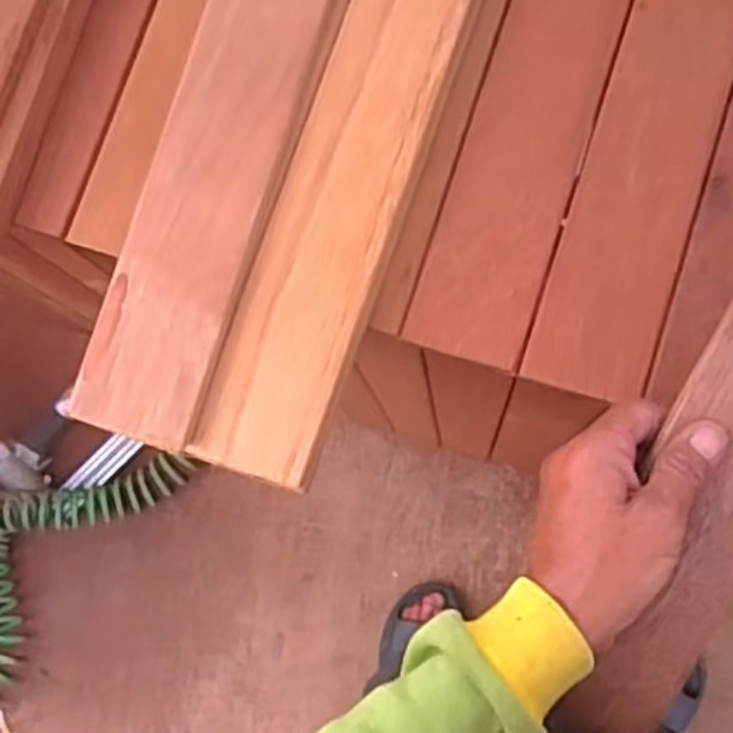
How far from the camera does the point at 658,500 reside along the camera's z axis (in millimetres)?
358

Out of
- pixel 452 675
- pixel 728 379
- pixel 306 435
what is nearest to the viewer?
pixel 452 675

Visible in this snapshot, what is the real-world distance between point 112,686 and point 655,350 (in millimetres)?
1098

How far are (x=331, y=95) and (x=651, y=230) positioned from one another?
0.19m

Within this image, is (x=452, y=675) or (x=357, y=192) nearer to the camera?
(x=452, y=675)

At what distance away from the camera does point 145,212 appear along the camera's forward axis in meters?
0.47

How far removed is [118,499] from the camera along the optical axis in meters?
1.31

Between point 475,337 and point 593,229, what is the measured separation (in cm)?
8.8

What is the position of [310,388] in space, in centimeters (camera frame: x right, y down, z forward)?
(-2.9, 1.3, 45.6)

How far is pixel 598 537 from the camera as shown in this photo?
0.35 m

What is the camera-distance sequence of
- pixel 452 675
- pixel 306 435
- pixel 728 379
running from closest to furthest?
pixel 452 675
pixel 728 379
pixel 306 435

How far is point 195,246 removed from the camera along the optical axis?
1.531ft

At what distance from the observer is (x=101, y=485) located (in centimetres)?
130.5

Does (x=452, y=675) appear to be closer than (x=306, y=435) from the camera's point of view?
Yes

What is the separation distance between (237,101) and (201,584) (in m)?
0.96

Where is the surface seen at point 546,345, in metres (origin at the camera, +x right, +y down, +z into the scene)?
(0.098, -0.010, 0.472)

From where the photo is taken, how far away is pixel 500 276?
1.581 ft

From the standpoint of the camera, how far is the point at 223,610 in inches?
50.91

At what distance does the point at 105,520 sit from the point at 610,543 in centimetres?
108.8

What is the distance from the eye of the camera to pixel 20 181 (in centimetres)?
51.3

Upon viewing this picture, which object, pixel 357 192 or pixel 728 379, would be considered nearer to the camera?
pixel 728 379

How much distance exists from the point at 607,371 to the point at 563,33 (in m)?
0.20

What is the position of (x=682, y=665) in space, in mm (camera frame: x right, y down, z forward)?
(148, 140, 395)
